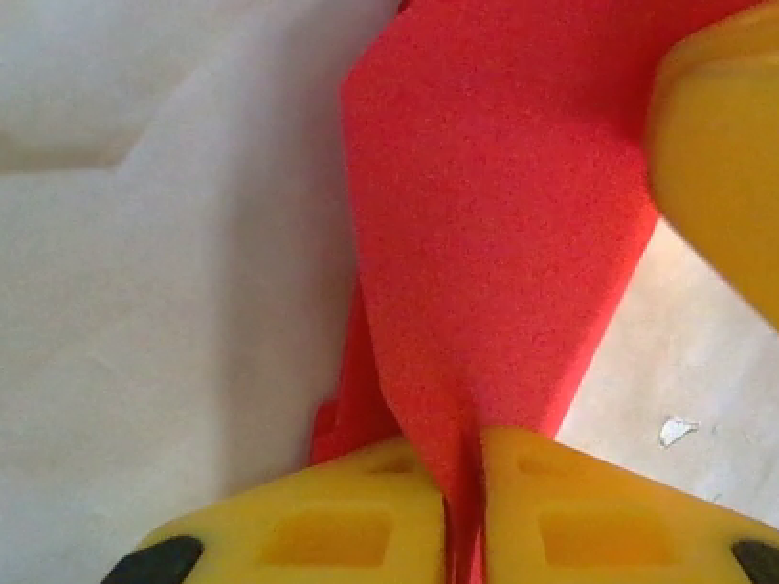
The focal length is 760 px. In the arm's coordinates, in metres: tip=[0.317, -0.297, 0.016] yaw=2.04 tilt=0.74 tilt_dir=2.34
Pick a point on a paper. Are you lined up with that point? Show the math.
Paper: pixel (510, 144)
Where the gripper would land if lowered vertically: (452, 453)
Gap right in the image ≈ 0.002 m
Gap up in the image ≈ 0.040 m
Image right, in the arm's axes = (cos(yaw), sin(yaw)) = (cos(2.04), sin(2.04)) = (-0.452, 0.892)
Image up, in the arm's axes = (-sin(yaw), cos(yaw)) = (-0.892, -0.452)
Move = gap right × image right + gap up × image up = 0.002 × (-0.452, 0.892) + 0.040 × (-0.892, -0.452) = (-0.037, -0.016) m
Goal = tip + move = (0.317, -0.297) + (-0.037, -0.016) = (0.280, -0.313) m
Distance to move = √((-0.037)² + (-0.016)²) = 0.040 m
Lined up (within 0.02 m)? 0.040 ≥ 0.02, so no
